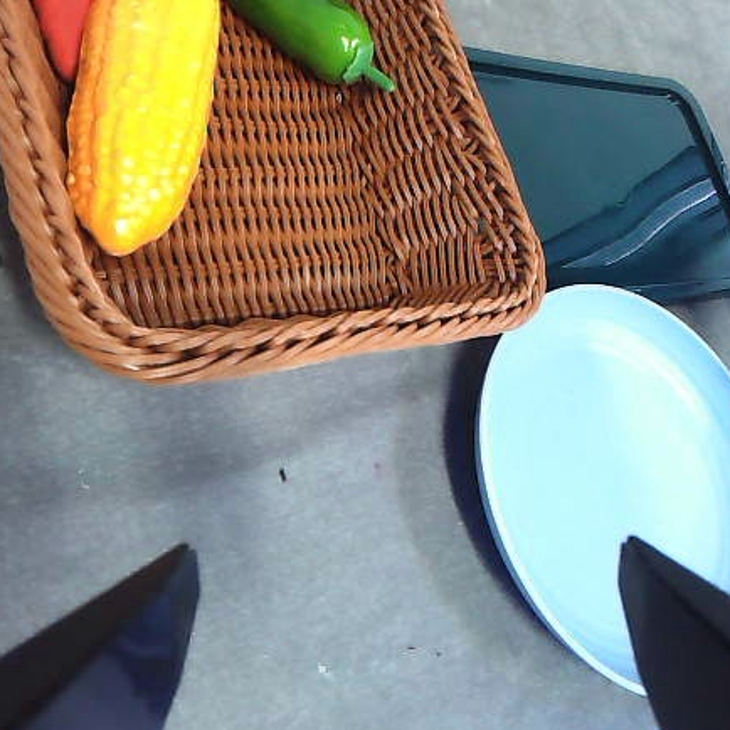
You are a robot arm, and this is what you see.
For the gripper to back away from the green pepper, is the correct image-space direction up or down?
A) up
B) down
B)
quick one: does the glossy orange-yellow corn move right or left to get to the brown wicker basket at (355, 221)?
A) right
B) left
A)
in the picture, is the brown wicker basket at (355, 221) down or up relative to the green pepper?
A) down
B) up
A)
